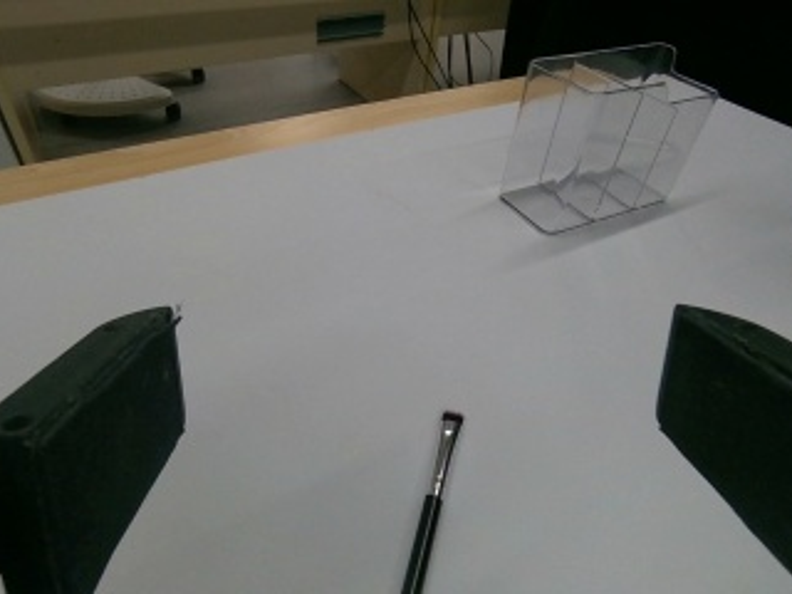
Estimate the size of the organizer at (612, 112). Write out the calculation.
Actual span ~ 13.4 cm
Edges: (510, 150), (701, 125)
Span in pixels = sqrt((701 - 510)**2 + (150 - 125)**2) = 193 px
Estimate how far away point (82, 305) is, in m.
0.30
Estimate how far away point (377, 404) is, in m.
0.26
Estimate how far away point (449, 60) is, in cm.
181.2
